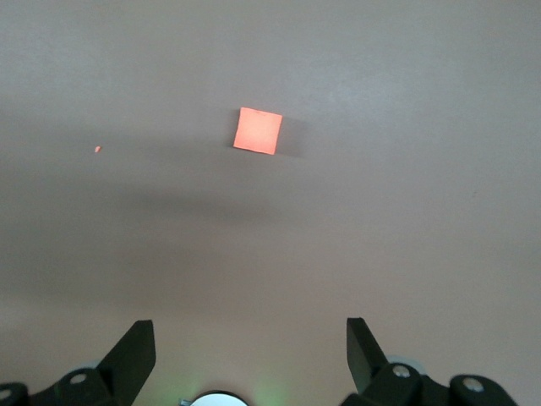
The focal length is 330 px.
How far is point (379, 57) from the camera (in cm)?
50.8
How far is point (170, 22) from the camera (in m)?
0.51
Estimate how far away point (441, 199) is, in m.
0.56
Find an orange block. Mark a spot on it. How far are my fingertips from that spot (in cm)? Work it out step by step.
Where the fingertips would meet: at (251, 323), depth ≈ 16.4 cm
Orange block: at (258, 130), depth ≈ 49.7 cm
Forward = object depth - fingertip depth = 49.7 - 16.4 = 33.3 cm
Right of the fingertips ≈ -1.1 cm
Down from the fingertips ≈ -17.1 cm
Distance = sqrt(forward^2 + right^2 + down^2) = sqrt(33.3^2 + (-1.1)^2 + (-17.1)^2) = 37.5 cm
